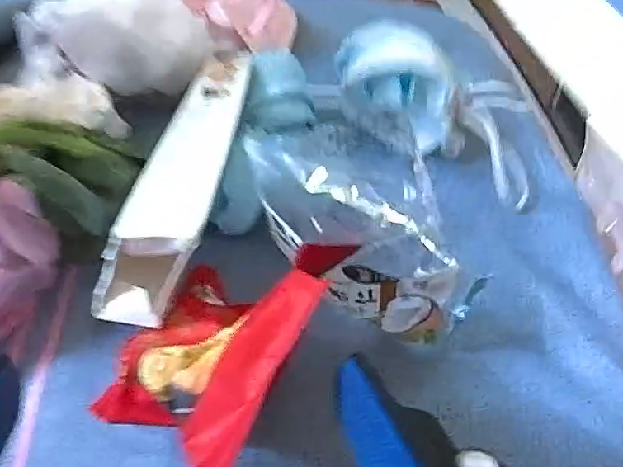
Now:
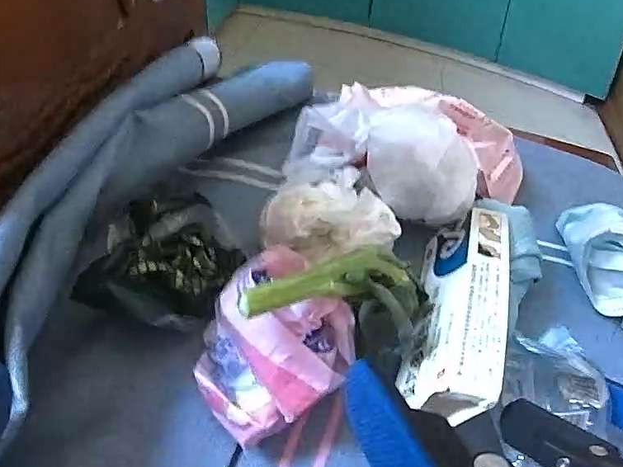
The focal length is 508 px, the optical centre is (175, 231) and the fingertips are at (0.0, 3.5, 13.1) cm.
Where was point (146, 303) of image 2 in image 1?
out of view
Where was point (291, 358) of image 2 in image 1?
out of view
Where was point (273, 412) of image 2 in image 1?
out of view
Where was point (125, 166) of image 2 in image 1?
out of view
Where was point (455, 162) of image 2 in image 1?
[157, 11]
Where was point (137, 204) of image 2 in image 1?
out of view
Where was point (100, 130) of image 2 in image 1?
out of view
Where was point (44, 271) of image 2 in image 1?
out of view
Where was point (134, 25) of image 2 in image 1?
out of view
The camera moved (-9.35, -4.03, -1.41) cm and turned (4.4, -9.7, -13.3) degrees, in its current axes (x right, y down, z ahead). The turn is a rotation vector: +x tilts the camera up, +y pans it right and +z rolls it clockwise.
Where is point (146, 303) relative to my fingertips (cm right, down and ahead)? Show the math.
Match in image 1: out of view, so can't triangulate
Estimated depth: about 21.6 cm
Right of the camera = (x - centre x) * depth / focal length = (146 - 175) * 21.6 / 508 = -1.2 cm
Down from the camera = (y - centre y) * depth / focal length = (303 - 231) * 21.6 / 508 = 3.1 cm
Offset = (right, down, depth) - fingertips = (-1.2, 3.1, 21.6) - (0.0, 3.5, 13.1) = (-1.2, -0.4, 8.5) cm
Between the fingers? no
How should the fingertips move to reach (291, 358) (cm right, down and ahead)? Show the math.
Match in image 1: out of view, so can't triangulate
Estimated depth: about 17.8 cm
Right of the camera: about 4.2 cm
Down from the camera: about 4.7 cm
Offset = (right, down, depth) - fingertips = (4.2, 4.7, 17.8) - (0.0, 3.5, 13.1) = (4.2, 1.2, 4.7) cm
Between the fingers? no
